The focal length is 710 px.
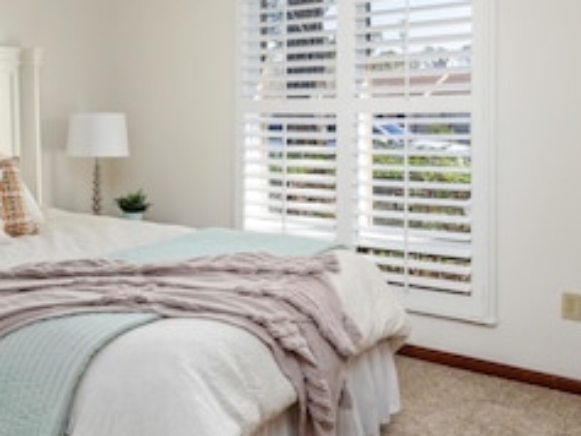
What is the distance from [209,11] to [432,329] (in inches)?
84.6

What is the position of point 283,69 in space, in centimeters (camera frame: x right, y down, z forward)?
(-6, -83, 399)

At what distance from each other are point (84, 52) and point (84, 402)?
3.30 m

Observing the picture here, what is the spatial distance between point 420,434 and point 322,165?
1490 mm

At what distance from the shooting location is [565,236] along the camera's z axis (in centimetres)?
348

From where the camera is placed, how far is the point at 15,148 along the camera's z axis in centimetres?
379

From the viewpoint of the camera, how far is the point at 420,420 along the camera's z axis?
10.1ft

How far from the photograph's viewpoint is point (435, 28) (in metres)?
3.57

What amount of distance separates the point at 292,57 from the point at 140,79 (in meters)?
1.13

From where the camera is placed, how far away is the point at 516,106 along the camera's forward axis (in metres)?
3.50

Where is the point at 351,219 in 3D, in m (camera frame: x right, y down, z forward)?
(0.28, -0.01, 3.83)

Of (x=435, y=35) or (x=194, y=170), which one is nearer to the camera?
(x=435, y=35)

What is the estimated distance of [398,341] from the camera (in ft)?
9.53

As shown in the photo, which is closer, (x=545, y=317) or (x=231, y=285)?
(x=231, y=285)

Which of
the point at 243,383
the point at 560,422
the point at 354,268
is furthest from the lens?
the point at 560,422

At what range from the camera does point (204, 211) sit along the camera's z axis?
14.2 ft

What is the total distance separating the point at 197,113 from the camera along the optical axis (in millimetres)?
4311

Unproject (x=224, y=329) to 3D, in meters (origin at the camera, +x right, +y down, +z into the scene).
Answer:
(-0.18, 0.28, 1.85)

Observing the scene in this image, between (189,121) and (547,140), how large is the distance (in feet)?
6.41

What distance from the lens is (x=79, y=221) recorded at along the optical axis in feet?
11.2

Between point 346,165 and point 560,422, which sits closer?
point 560,422

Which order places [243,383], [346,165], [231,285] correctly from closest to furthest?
[243,383] < [231,285] < [346,165]

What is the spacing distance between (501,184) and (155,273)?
1.89 metres
